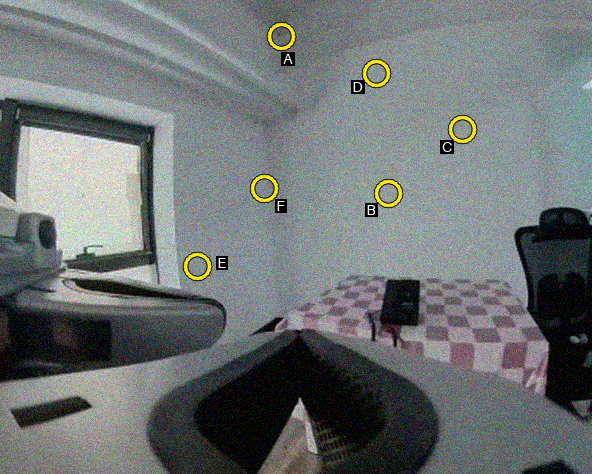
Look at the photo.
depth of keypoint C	1.33 metres
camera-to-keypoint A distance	2.01 metres
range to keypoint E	1.49 metres
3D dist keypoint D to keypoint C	0.80 metres
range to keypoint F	2.11 metres
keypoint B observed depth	1.66 metres
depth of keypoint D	1.57 metres
